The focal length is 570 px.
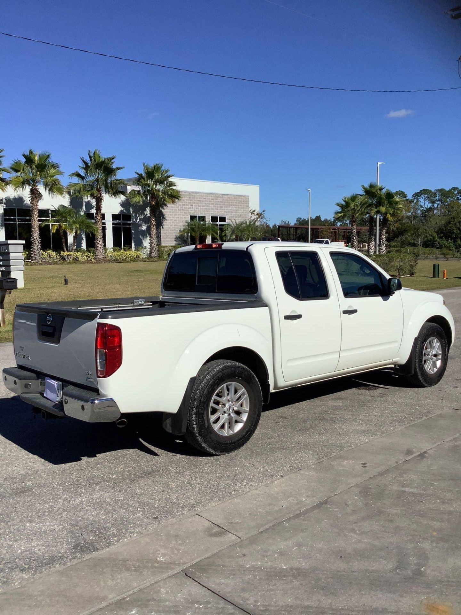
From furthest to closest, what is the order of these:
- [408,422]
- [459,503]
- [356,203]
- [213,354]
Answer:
[356,203] > [408,422] > [213,354] > [459,503]

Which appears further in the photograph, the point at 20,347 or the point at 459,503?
the point at 20,347

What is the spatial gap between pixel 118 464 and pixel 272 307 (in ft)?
6.30

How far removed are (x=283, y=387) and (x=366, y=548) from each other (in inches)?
87.7

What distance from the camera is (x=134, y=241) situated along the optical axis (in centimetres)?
4997

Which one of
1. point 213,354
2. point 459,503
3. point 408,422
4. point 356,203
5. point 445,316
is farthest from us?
point 356,203

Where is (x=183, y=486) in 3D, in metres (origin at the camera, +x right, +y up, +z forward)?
(-0.35, -1.33, 4.23)

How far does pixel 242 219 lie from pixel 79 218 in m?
18.1

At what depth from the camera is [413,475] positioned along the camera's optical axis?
4352mm

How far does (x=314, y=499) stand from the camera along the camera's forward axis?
396cm

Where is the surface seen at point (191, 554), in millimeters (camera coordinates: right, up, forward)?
(-223, -1415, 3277)

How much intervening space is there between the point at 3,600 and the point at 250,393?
259 cm

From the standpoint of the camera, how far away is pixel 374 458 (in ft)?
15.4

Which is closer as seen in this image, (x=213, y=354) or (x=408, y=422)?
(x=213, y=354)

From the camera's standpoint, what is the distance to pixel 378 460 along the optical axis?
4.66 metres

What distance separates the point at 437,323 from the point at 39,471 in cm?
503

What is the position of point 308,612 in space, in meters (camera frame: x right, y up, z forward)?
(0.37, -1.47, 2.75)

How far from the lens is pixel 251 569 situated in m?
3.10

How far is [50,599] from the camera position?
9.39 feet

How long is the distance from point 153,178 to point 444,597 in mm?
46093

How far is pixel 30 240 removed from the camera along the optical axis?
4353 cm

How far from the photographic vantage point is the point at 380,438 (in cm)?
518
